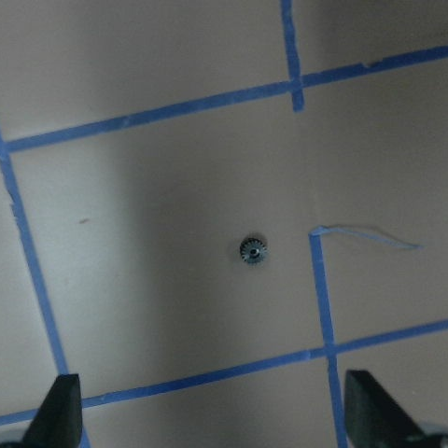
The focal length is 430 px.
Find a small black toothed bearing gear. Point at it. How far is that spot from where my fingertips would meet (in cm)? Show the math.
Where the fingertips would meet: pixel (209, 380), depth ≈ 16.0 cm
Small black toothed bearing gear: pixel (253, 249), depth ≈ 37.3 cm
Ahead = object depth - fingertip depth = 37.3 - 16.0 = 21.3 cm
Right of the fingertips ≈ 5.4 cm
Down from the fingertips ≈ -3.7 cm
Total distance = √(ahead² + right² + down²) = √(21.3² + 5.4² + (-3.7)²) = 22.3 cm
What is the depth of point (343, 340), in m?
0.397
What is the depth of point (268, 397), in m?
0.407
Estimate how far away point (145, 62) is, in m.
0.339
